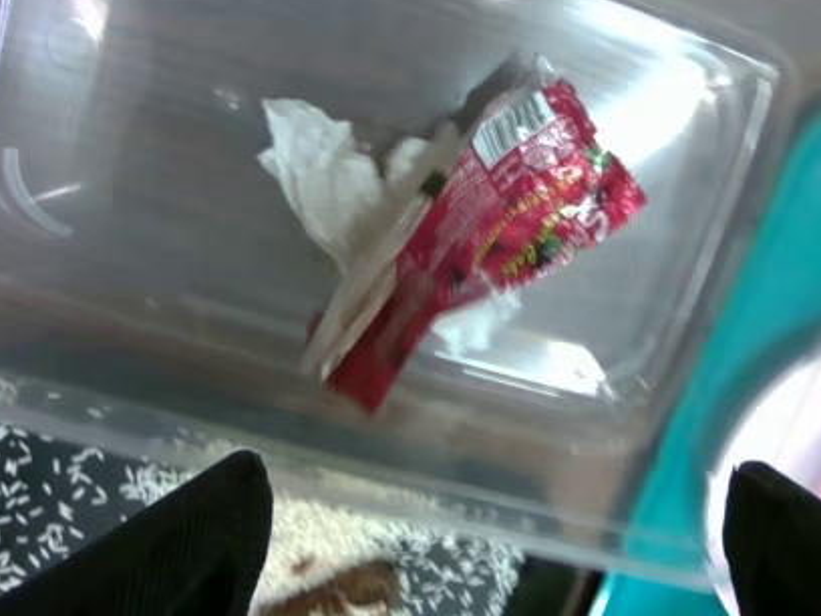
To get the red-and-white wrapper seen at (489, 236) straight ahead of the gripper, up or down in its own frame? down
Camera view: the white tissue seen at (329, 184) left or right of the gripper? left
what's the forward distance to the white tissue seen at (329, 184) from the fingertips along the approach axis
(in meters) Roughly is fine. 0.17m
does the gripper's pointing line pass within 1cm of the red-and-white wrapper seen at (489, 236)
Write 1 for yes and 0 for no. 0
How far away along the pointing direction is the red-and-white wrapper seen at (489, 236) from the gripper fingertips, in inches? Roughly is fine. 5in
